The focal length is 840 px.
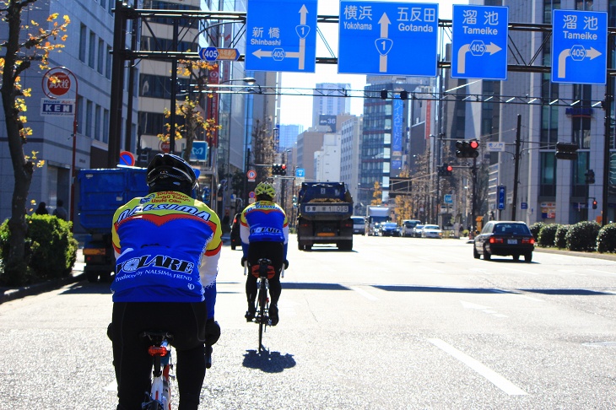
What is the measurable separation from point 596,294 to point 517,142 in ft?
116

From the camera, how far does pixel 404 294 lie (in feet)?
52.6

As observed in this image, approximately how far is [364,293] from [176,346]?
1233 cm

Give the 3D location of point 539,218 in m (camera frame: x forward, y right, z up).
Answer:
(77.12, 21.36, -1.21)

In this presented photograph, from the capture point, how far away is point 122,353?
402cm

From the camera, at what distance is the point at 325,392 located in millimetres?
6719

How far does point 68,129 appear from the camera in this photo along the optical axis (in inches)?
1538

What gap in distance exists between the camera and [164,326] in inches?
158

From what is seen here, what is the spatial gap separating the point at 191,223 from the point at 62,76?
14.8 meters

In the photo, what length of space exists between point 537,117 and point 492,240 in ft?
159

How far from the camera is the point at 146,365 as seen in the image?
4039mm

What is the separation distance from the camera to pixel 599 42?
2544 cm

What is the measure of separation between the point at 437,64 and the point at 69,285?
13.3 m

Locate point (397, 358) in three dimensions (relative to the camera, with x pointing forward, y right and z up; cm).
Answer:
(852, 91, -156)

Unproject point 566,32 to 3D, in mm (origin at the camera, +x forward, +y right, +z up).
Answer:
(25438, 7867, 5249)

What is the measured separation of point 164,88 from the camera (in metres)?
65.6

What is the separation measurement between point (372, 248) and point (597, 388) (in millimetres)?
34936

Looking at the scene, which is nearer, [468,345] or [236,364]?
[236,364]

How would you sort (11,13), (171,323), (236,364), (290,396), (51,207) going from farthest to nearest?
(51,207) → (11,13) → (236,364) → (290,396) → (171,323)

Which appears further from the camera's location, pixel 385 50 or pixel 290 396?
pixel 385 50

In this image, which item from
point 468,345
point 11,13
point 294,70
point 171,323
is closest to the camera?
point 171,323

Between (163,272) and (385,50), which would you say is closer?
(163,272)

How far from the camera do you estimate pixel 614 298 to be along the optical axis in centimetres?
1630
